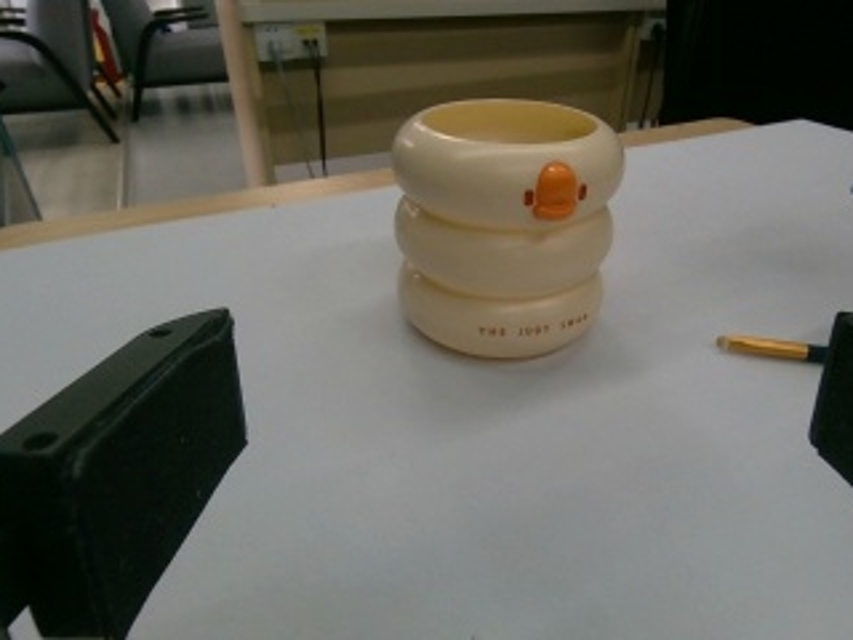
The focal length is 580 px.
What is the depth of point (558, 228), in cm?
23.6
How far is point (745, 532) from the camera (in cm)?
19.2
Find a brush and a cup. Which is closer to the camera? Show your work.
Brush: pixel (766, 350), depth ~ 27.1 cm
Cup: pixel (507, 228), depth ~ 23.1 cm
Depths: 23.1 < 27.1
Closer: cup
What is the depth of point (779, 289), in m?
0.33
